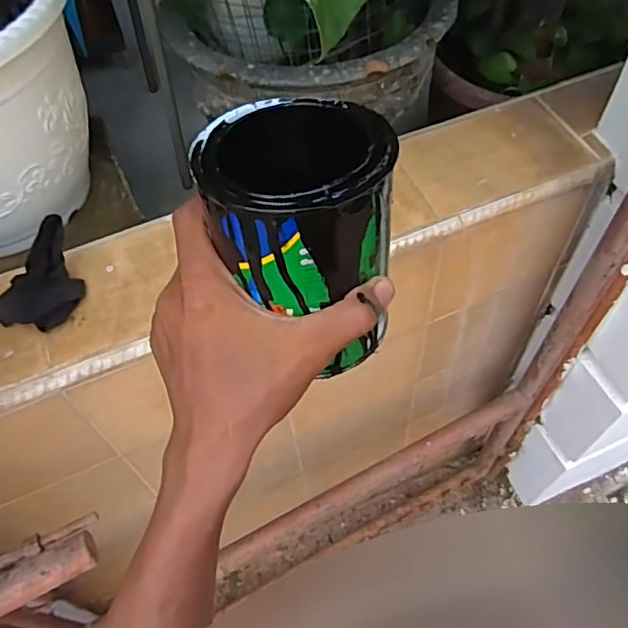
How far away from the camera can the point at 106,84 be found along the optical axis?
148.6 centimetres

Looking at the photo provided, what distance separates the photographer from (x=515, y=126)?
0.790m

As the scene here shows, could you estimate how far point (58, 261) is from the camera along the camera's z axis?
0.647 metres

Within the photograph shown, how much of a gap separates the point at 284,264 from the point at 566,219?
26.14 inches

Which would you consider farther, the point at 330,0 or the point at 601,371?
the point at 601,371

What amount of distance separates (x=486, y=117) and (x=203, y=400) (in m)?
0.671

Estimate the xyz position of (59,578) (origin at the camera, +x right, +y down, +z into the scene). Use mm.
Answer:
(-276, 288, 618)

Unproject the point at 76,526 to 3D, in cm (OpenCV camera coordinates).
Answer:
(-27.1, 24.3, 65.0)

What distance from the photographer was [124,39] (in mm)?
1445

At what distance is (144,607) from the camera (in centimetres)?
29.0

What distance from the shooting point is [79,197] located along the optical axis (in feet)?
2.651

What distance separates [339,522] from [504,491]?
0.432 meters

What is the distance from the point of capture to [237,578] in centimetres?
139.0

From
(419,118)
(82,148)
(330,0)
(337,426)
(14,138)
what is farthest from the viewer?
(419,118)

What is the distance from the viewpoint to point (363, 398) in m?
0.971

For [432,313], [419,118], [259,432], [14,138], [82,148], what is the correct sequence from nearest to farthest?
1. [259,432]
2. [14,138]
3. [82,148]
4. [432,313]
5. [419,118]

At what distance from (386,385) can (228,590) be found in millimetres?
752

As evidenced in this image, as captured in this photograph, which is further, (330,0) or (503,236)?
(503,236)

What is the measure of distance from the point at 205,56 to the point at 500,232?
465 mm

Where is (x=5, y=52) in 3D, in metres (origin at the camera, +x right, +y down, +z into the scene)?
(-0.304, -0.257, 0.553)

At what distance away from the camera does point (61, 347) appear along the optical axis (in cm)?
63.4

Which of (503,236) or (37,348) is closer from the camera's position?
(37,348)

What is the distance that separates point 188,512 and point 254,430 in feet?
0.171
